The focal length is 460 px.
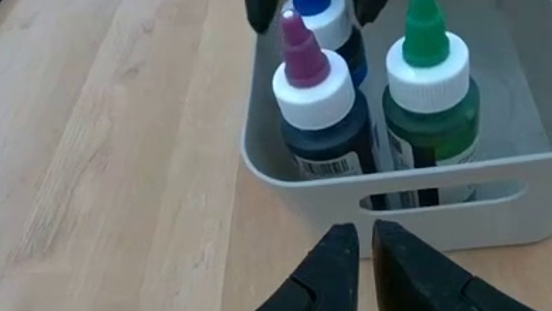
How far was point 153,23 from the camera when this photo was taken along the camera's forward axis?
41.0 cm

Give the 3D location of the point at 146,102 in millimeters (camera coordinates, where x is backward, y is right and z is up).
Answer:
(-347, -94, 39)

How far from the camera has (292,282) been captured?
74 millimetres

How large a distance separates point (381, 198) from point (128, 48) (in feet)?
0.969

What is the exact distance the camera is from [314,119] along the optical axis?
16.4 cm

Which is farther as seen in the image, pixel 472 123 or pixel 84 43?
pixel 84 43

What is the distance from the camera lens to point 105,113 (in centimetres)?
35.4

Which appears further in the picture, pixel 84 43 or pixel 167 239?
pixel 84 43

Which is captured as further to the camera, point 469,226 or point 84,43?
point 84,43

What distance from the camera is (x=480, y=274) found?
203mm

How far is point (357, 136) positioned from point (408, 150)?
2.2cm

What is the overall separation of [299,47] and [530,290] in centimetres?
14.8

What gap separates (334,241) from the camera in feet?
0.300

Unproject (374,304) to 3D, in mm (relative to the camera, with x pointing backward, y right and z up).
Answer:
(-210, 46, -70)

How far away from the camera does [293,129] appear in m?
0.175

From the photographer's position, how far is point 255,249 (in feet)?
0.813

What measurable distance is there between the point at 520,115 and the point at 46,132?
33.0cm

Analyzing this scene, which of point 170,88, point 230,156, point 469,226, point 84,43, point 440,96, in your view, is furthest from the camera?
point 84,43

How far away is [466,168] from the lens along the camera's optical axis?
0.148 meters

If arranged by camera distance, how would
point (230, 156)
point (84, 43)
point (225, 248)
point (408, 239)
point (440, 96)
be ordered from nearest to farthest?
point (408, 239) → point (440, 96) → point (225, 248) → point (230, 156) → point (84, 43)

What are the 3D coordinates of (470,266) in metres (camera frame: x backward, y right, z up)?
(-0.207, 0.091, -0.052)

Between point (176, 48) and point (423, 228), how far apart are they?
0.865 feet

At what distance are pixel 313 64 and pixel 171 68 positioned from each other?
229 mm
